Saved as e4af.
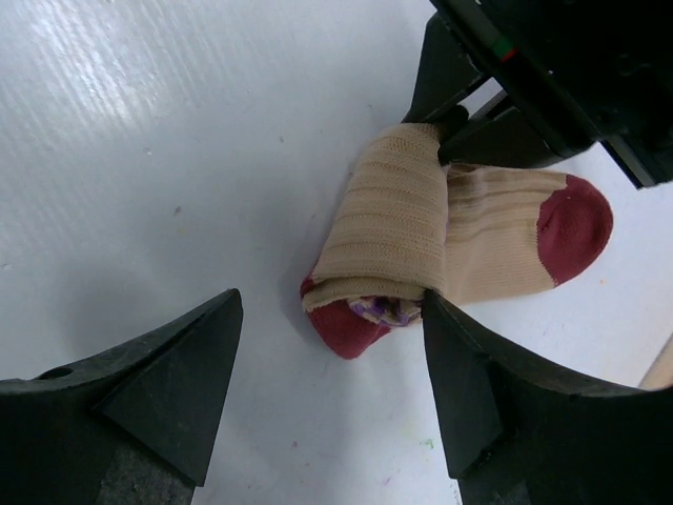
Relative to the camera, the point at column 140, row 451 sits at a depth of 7.8 centimetres.
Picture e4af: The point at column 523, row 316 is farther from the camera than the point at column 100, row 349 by 11.3 centimetres.
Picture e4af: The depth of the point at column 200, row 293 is 15.4 centimetres.
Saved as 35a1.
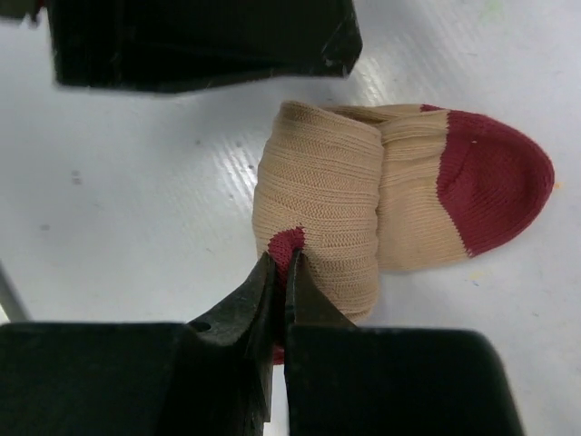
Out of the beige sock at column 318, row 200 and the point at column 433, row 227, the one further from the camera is the point at column 433, row 227.
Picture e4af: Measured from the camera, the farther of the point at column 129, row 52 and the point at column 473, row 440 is the point at column 129, row 52.
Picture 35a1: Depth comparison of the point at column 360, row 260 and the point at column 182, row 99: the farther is the point at column 182, row 99.
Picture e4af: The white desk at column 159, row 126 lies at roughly 14.6 centimetres from the camera.
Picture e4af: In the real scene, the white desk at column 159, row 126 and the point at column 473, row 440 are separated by 13.9 centimetres, point to point.
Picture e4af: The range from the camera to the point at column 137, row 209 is 14.3 centimetres.
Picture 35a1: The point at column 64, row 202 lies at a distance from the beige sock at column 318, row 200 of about 17.6 centimetres.
